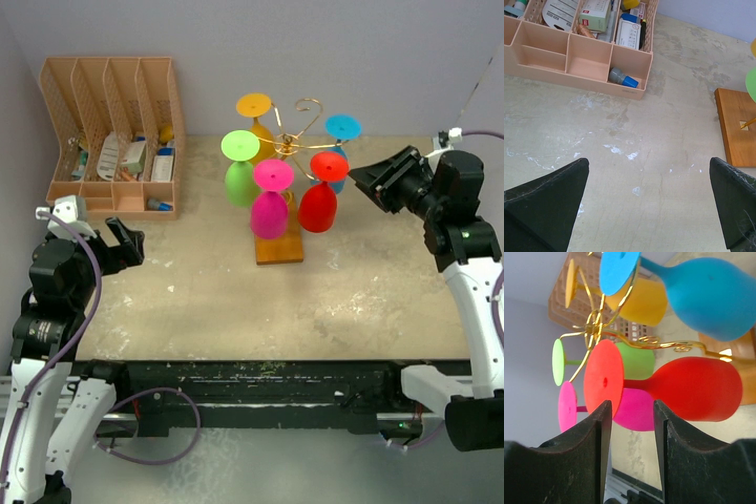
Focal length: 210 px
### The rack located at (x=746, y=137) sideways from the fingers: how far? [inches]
9.0 inches right

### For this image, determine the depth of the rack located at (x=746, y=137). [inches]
approximately 20.1 inches

